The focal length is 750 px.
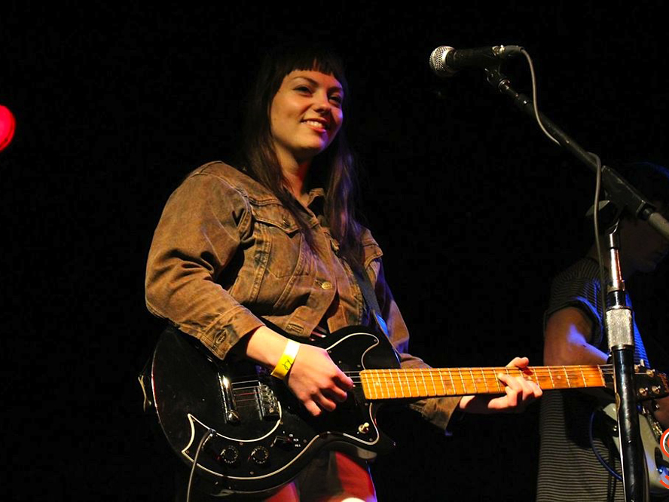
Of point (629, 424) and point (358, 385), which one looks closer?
point (629, 424)

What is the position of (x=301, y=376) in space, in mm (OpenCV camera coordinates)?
(-88, 338, 2032)

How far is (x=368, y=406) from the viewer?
2.21 metres

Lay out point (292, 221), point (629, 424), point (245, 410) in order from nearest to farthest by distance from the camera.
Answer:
point (629, 424) < point (245, 410) < point (292, 221)

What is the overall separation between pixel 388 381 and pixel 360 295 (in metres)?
0.37

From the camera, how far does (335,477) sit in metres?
2.19

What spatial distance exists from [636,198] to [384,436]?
96 centimetres

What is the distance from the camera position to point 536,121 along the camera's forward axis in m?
2.10

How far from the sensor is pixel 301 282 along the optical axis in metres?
2.36

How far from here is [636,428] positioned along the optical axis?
5.62 ft

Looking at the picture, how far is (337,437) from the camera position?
2.12 meters

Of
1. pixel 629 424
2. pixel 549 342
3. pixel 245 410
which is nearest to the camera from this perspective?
pixel 629 424

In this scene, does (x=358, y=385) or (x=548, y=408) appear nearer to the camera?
(x=358, y=385)

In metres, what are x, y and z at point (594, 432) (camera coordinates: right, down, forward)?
(1.04, 0.73, 3.01)

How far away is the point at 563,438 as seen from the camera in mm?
3061

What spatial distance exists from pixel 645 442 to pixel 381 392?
4.75 feet

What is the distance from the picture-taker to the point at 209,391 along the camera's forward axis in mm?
2043

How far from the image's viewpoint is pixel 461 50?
226 centimetres

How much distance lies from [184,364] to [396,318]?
994mm

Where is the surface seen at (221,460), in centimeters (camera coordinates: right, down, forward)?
(-29, 54, 196)

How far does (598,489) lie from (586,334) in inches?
23.9

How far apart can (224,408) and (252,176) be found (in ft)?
2.96
